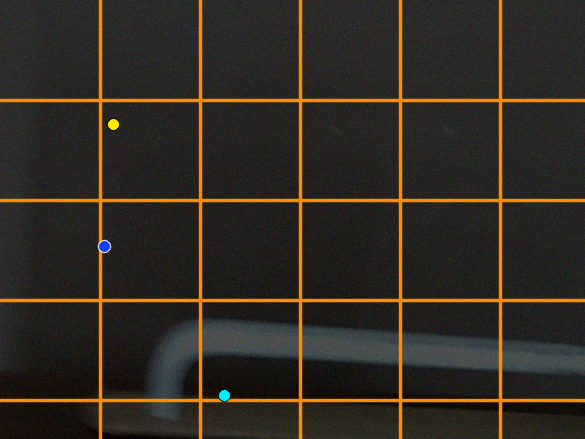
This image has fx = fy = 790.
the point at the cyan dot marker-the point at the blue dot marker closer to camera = The point at the cyan dot marker
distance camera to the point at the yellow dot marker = 0.371m
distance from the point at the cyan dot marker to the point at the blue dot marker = 0.136m
